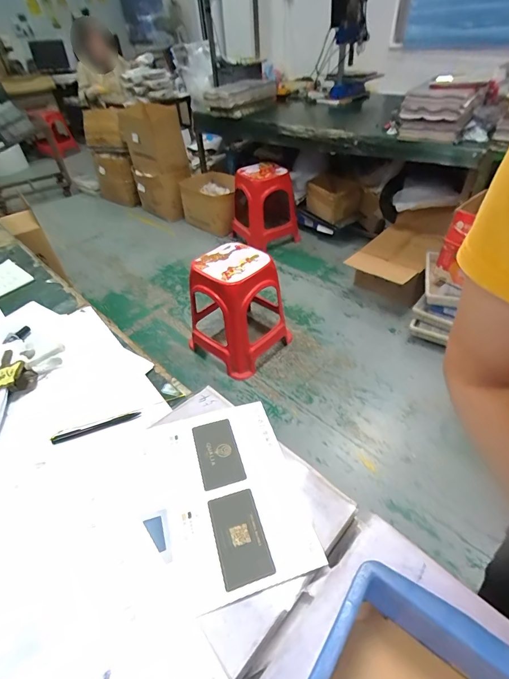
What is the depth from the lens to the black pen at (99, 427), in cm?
55.4
